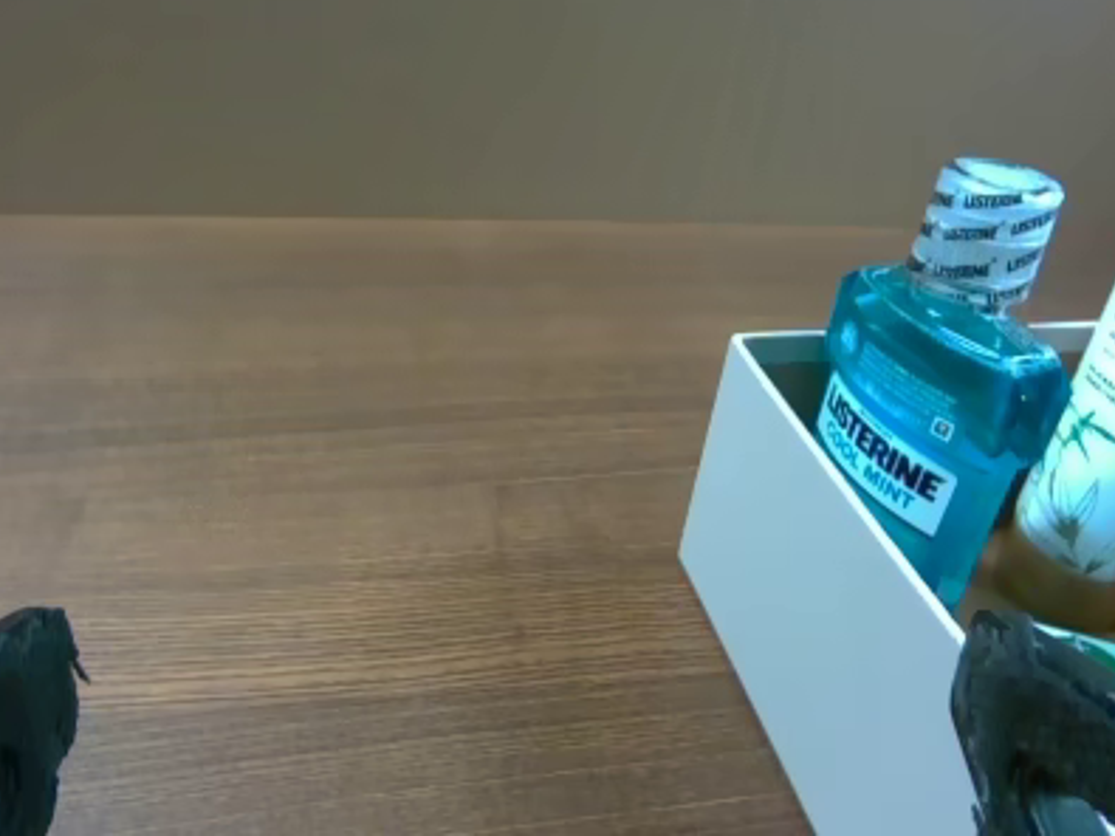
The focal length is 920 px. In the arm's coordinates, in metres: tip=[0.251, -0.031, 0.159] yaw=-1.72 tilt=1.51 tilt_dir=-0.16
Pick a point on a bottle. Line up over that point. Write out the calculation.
Bottle: at (944, 402)
Spot straight below the gripper: below the picture
Offset right in the picture ~ 0.125 m
Offset up in the picture ~ 0.146 m
Picture right, in the arm's axes = (cos(yaw), sin(yaw)) = (cos(-1.72), sin(-1.72)) = (-0.149, -0.989)
Picture up, in the arm's axes = (-sin(yaw), cos(yaw)) = (0.989, -0.149)
Move = offset right * picture right + offset up * picture up = 0.125 * (-0.149, -0.989) + 0.146 * (0.989, -0.149) = (0.126, -0.145) m
Goal = tip + move = (0.251, -0.031) + (0.126, -0.145) = (0.377, -0.176) m
Distance to move = sqrt(0.126**2 + (-0.145)**2) = 0.192 m
Lined up before the move (within 0.02 m)? 0.192 >= 0.02, so no
